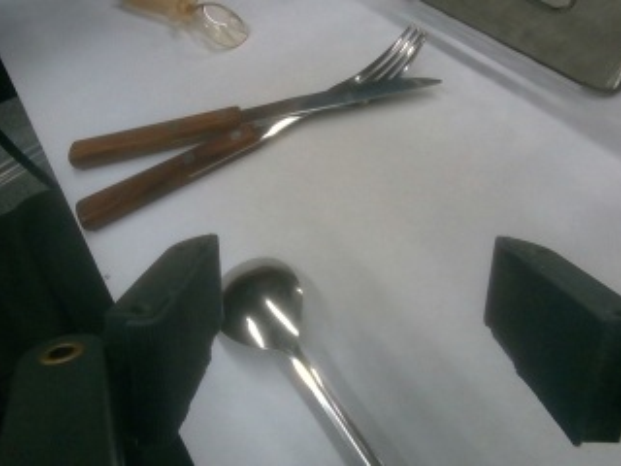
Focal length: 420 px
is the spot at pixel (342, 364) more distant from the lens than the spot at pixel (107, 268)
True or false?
false
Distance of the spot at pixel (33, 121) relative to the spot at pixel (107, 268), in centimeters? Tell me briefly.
13.4 cm or so.
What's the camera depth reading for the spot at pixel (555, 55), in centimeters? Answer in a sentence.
I'd say 21.2 cm.
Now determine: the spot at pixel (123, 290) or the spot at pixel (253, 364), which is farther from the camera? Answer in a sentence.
The spot at pixel (123, 290) is further.
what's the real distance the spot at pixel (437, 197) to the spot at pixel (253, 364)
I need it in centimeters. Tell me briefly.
Approximately 10.9 cm.
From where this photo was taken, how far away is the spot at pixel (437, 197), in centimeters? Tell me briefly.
Around 19.3 cm.
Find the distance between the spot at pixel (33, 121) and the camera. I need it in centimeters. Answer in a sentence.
The depth is 26.4 cm.
